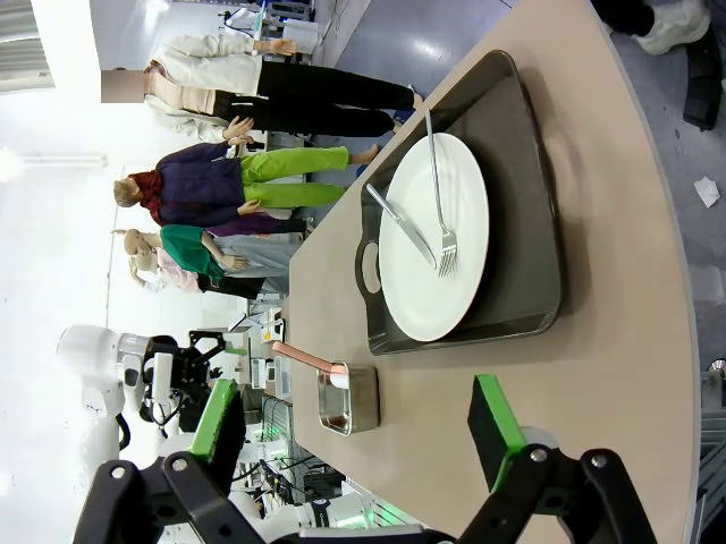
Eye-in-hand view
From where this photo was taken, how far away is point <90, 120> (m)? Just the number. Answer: 3.6
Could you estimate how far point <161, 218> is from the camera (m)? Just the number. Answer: 2.3
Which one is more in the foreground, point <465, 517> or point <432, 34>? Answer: point <465, 517>
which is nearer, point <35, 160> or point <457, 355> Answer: point <457, 355>
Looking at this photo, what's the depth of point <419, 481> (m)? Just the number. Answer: 0.5
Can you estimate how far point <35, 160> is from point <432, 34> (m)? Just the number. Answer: 4.6
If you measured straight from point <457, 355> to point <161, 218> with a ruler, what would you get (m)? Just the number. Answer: 2.3
